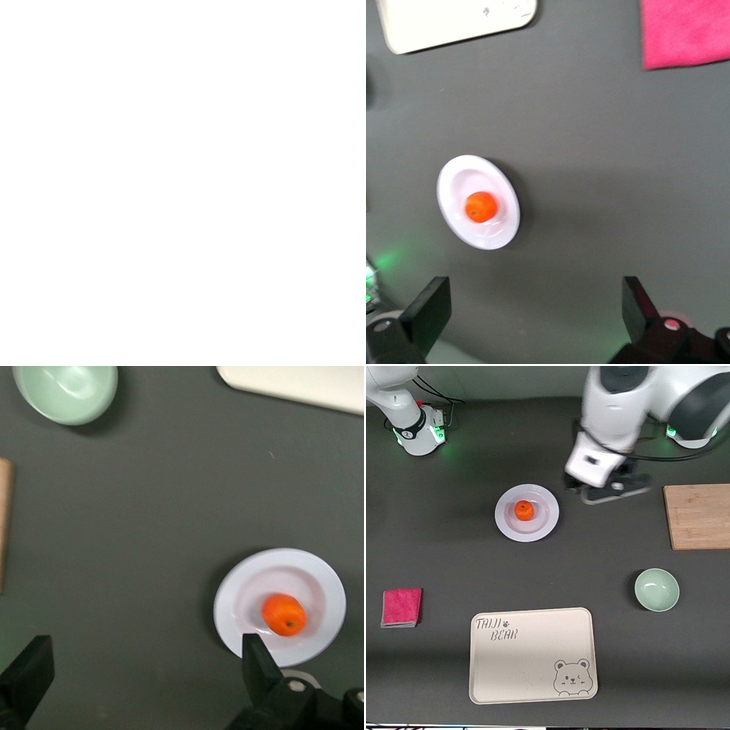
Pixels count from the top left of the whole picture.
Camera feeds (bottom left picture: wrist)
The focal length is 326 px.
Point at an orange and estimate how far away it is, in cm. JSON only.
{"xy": [284, 613], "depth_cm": 52.5}
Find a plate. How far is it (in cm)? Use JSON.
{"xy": [316, 579], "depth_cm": 54.5}
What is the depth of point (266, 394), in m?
0.490
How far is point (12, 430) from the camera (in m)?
0.512
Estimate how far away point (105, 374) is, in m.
0.459
